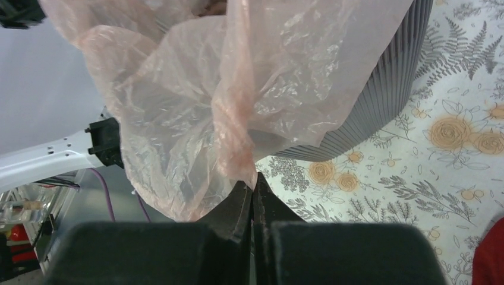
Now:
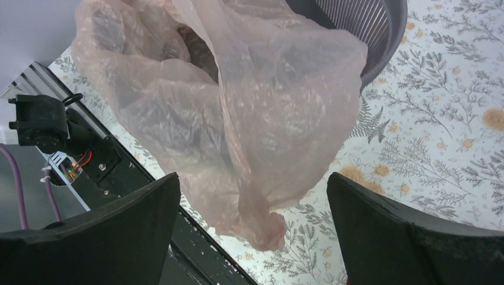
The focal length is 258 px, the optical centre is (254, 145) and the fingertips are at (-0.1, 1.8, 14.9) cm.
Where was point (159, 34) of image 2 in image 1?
[169, 17]
